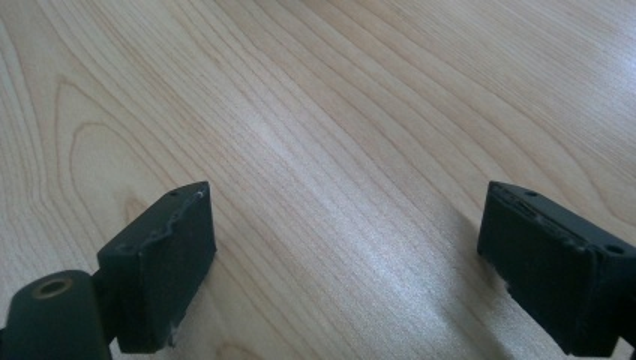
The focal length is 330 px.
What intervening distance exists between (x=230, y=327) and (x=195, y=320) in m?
0.010

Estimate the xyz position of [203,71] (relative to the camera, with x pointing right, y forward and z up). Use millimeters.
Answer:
(-49, 139, 46)

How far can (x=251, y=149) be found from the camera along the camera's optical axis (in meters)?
0.121

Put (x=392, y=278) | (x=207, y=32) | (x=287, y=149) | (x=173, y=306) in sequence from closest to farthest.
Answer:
(x=173, y=306) → (x=392, y=278) → (x=287, y=149) → (x=207, y=32)

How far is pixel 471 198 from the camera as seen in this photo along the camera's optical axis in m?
0.111

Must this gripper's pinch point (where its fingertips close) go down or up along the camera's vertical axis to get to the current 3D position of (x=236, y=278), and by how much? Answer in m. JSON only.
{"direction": "down", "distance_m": 0.023}

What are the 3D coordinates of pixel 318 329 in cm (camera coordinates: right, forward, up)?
(0.0, 9.2, -4.2)

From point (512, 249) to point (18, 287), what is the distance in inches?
5.45

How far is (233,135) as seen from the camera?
0.123 metres

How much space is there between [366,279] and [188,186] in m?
0.058

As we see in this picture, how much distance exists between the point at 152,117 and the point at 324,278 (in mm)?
91

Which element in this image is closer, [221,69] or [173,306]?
[173,306]

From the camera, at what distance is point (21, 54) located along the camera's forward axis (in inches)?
5.68

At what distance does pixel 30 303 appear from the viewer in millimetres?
52

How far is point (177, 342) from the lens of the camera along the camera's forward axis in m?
0.090

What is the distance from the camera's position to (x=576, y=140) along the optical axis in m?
0.121

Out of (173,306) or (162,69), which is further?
(162,69)

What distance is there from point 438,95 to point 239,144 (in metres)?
0.082

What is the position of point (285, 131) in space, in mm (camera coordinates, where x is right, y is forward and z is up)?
(-12, 124, 18)

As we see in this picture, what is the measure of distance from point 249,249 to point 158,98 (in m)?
0.076

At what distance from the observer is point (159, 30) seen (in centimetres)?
15.2

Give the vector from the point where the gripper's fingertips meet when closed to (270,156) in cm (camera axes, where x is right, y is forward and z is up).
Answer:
(-2.6, 0.7, 1.5)

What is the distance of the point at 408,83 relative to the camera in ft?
0.443

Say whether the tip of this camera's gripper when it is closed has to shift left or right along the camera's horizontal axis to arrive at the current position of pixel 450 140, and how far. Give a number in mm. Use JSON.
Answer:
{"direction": "right", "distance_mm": 41}

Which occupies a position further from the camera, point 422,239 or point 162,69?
point 162,69

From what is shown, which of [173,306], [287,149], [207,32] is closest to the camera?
[173,306]

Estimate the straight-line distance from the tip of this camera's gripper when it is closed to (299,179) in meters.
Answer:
0.017
